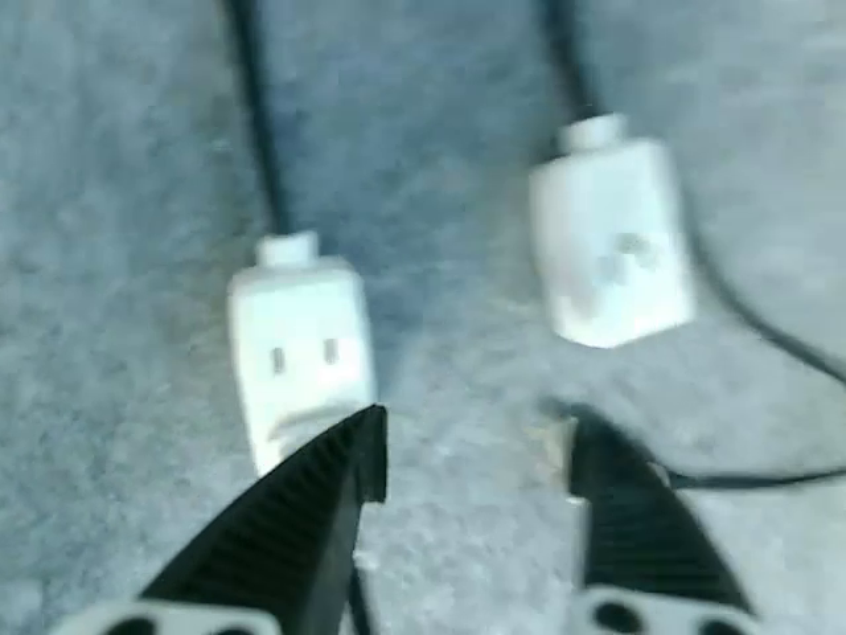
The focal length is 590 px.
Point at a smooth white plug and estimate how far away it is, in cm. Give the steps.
Position in the image: (611, 248)
Edges: (588, 119), (627, 341)
Apparent size = √((627 - 588)² + (341 - 119)²) = 225 px
Real size ≈ 5.7 cm
Distance from the camera = focal length × real size / apparent size = 590 × 5.7 / 225 = 14.9 cm
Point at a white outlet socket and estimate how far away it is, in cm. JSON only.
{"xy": [302, 364], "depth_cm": 13.6}
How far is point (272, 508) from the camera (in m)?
0.10
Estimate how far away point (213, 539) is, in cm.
8.9
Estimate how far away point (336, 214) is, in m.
0.15
